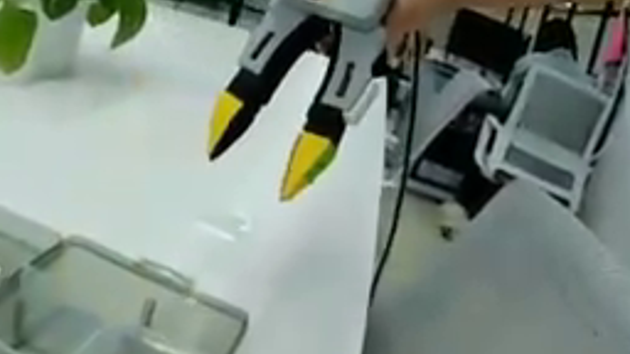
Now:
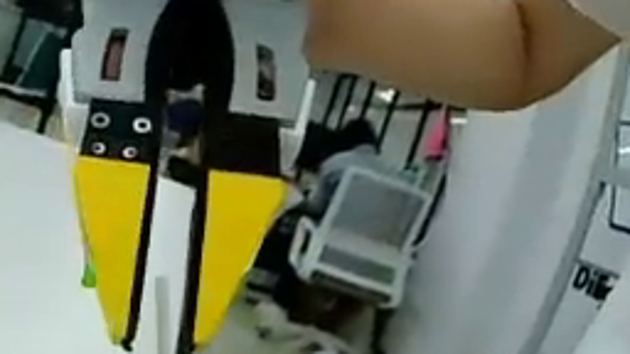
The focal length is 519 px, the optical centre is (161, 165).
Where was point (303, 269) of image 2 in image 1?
[488, 167]
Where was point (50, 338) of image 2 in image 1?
[266, 184]
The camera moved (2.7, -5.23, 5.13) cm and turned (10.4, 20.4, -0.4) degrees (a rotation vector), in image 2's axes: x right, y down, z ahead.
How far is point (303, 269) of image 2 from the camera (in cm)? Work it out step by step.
Same point in image 1: (488, 167)
Lens distortion: too large to triangulate
Depth by eye: about 232.2 cm
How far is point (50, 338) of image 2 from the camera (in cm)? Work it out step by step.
Same point in image 1: (266, 184)
Lens distortion: too large to triangulate
Depth by eye: about 50.2 cm
